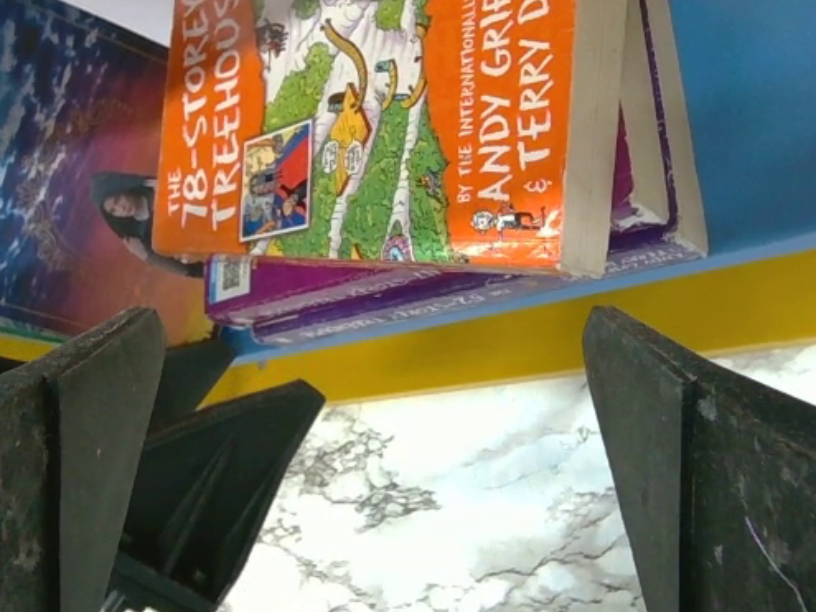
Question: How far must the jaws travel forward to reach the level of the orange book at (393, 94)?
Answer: It's 9.1 cm.

